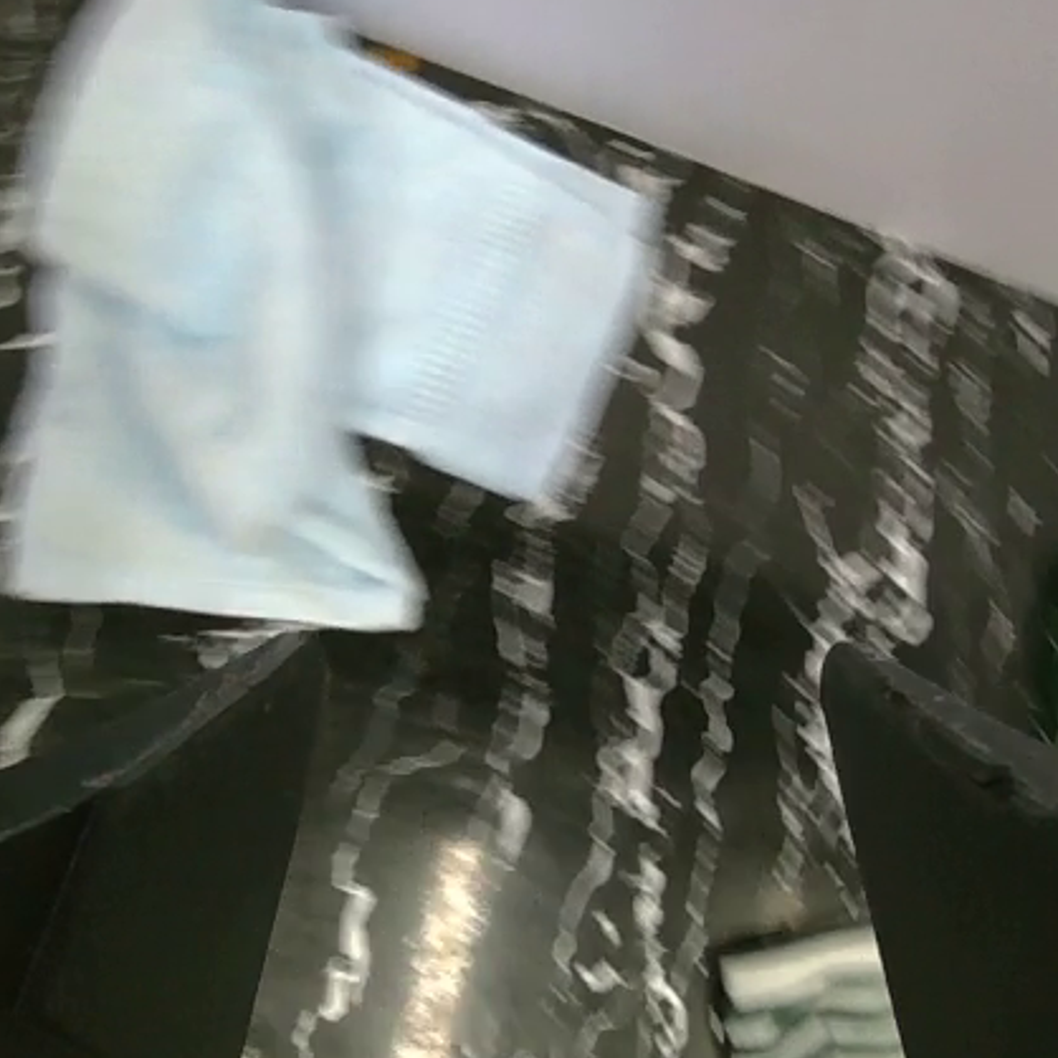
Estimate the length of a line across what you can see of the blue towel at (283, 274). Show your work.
Real size ≈ 25.7 cm
Endpoints: (32, 251), (637, 307)
Size in the image = √((637 − 32)² + (307 − 251)²) = 608 px
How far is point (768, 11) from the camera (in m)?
0.40
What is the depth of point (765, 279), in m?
0.51
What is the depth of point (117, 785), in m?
0.08
